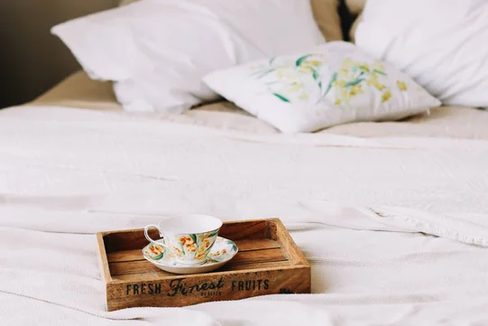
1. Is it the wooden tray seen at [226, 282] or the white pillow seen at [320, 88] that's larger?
Looks like the white pillow.
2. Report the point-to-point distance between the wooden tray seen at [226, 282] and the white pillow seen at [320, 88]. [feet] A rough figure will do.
Estimated: 3 ft.
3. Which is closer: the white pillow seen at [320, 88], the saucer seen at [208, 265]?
The saucer is nearer.
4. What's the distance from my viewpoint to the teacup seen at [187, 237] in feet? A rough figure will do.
The teacup seen at [187, 237] sits about 6 ft away.
